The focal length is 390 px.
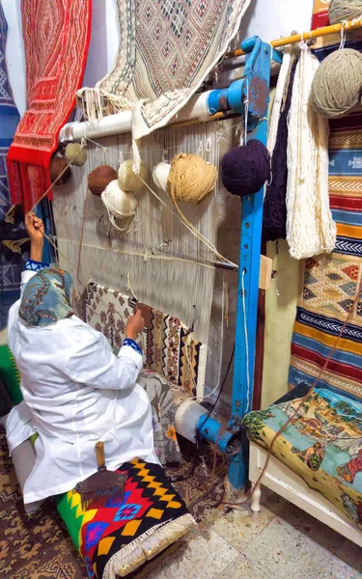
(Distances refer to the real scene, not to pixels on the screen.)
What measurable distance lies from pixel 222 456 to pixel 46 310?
49.1 inches

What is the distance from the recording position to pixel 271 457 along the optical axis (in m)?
1.51

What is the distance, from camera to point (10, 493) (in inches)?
73.0

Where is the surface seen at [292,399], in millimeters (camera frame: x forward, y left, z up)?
(1651, -474, -464)

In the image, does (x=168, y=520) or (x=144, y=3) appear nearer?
(x=168, y=520)

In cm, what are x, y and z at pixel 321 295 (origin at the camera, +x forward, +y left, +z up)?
(165, -59, -3)

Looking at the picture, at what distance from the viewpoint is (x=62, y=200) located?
2488 millimetres

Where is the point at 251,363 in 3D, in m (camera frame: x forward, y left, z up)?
(1.57, -0.28, -0.30)

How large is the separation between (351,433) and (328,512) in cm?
29

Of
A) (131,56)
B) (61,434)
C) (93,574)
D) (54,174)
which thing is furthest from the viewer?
(54,174)

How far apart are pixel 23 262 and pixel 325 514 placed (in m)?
2.73

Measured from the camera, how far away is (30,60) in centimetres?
255

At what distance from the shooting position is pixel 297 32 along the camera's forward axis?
1408 mm

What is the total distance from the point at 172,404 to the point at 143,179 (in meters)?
1.02

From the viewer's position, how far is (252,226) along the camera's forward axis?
4.59ft

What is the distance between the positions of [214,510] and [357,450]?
720 millimetres

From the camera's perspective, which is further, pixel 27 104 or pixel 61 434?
pixel 27 104

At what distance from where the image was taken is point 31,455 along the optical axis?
1.63 meters

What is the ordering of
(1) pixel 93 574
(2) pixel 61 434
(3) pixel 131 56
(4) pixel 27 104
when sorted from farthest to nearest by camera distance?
1. (4) pixel 27 104
2. (3) pixel 131 56
3. (2) pixel 61 434
4. (1) pixel 93 574

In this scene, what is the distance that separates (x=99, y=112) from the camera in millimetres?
1830

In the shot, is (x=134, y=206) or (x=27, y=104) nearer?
(x=134, y=206)

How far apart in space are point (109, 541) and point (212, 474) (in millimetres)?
766

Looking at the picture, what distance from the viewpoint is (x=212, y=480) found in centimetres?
188
